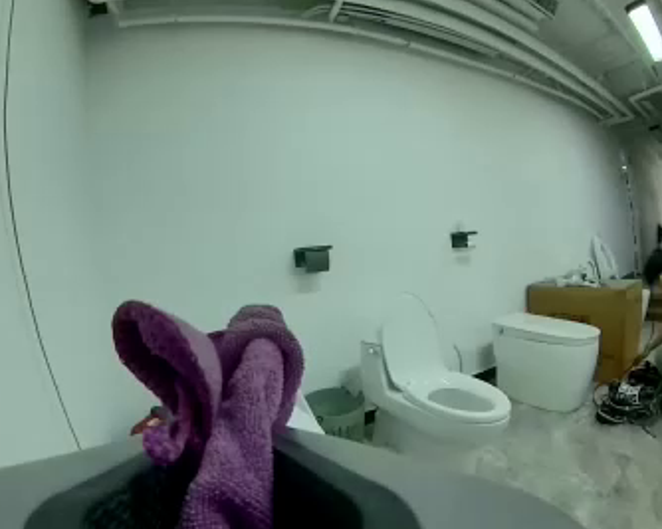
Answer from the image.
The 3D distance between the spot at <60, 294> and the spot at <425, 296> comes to 1.96 m.
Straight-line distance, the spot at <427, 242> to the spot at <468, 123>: 1.08 m.
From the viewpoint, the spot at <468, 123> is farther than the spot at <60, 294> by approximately 1.53 m.
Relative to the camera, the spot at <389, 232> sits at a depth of 1.88 m.
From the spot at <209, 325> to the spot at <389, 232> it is 1.18 m.
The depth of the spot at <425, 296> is 1.98 m.
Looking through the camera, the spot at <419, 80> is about 2.09 m away.
